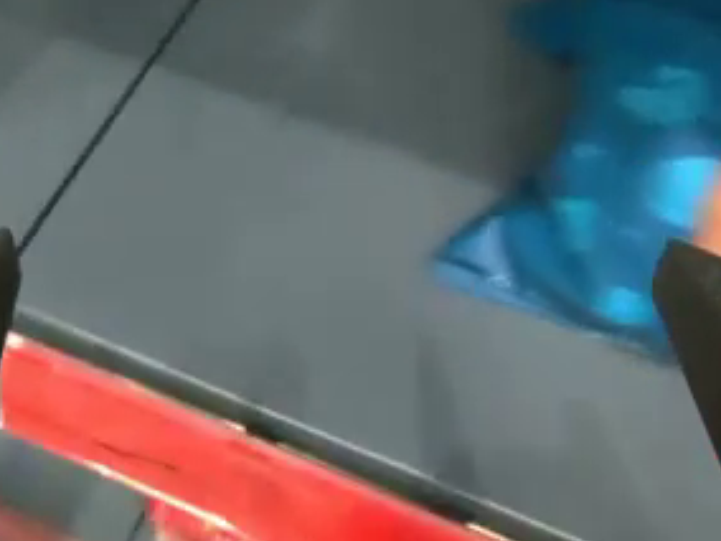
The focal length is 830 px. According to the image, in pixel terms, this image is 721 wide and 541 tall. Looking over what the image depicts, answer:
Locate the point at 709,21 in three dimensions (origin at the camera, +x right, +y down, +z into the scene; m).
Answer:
(0.088, -0.064, 0.223)

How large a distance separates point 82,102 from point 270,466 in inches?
6.20

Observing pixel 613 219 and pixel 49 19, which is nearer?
pixel 613 219

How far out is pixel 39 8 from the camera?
13.19 inches

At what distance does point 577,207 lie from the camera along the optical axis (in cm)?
25.1

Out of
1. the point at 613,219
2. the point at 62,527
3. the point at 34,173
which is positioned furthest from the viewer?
the point at 62,527

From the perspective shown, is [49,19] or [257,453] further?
[49,19]

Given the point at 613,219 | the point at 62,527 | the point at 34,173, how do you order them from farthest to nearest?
1. the point at 62,527
2. the point at 34,173
3. the point at 613,219

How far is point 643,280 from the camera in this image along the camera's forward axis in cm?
24.4

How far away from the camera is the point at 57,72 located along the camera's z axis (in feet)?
1.047

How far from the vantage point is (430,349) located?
279 millimetres

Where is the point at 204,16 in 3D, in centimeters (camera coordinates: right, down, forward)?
(-6.6, -10.5, 34.2)

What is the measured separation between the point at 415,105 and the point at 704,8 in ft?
0.420

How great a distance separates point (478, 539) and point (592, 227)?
100mm

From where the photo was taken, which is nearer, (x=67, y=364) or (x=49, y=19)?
(x=67, y=364)

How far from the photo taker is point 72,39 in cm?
32.9

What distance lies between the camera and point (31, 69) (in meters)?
0.318

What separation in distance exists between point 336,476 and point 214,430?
41 mm

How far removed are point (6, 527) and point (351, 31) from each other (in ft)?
1.701

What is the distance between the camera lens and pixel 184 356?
0.267 meters

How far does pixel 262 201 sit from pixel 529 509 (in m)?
0.137

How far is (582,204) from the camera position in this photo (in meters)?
0.249

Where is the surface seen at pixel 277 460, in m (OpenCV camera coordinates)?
(-0.027, 0.060, 0.261)
